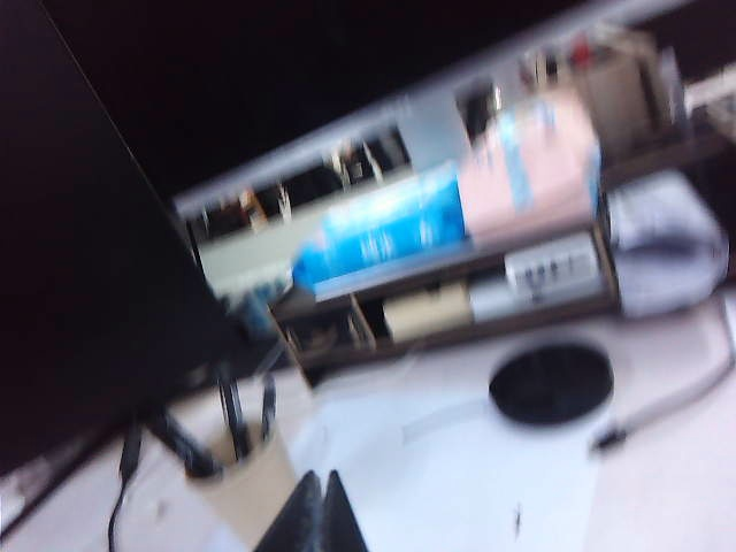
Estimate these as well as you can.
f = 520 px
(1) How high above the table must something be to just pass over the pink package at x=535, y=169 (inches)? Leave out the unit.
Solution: 7.9
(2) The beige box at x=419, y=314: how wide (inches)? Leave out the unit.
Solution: 1.9
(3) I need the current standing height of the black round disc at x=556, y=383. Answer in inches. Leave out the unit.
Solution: 0.7
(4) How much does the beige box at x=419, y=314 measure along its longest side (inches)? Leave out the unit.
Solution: 3.5
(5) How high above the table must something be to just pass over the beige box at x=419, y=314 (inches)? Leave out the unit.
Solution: 3.1
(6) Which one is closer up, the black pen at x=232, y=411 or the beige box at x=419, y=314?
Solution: black pen
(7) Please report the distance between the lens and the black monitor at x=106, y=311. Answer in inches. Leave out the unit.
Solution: 25.5
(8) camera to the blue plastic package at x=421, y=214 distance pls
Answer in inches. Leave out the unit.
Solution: 19.8
